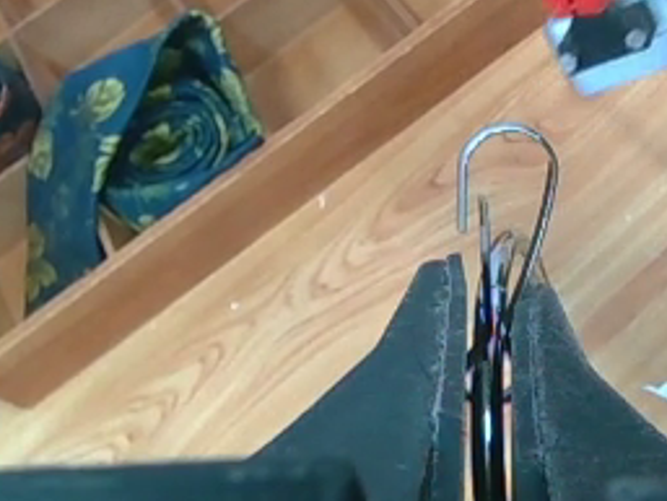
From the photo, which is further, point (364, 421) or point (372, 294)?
point (372, 294)

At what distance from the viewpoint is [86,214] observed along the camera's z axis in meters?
0.48

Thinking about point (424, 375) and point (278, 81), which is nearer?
point (424, 375)

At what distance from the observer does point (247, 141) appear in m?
0.47

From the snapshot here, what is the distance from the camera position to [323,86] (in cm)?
52.8

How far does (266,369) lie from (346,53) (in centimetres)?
16.9

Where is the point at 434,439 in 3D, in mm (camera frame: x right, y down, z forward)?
(9, 16, 86)

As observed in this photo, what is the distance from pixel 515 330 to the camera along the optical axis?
0.377ft

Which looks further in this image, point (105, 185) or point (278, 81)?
point (278, 81)

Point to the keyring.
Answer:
(491, 330)

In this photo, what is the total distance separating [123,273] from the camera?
48.0 cm

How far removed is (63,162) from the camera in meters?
0.50

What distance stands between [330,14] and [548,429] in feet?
1.57

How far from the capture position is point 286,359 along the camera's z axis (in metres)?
0.48

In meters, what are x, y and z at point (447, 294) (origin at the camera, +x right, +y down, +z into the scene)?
(0.015, 0.006, 0.129)

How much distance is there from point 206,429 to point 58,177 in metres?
0.14

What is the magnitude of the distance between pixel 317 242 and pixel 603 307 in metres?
0.14

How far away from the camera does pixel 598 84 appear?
26.3 cm
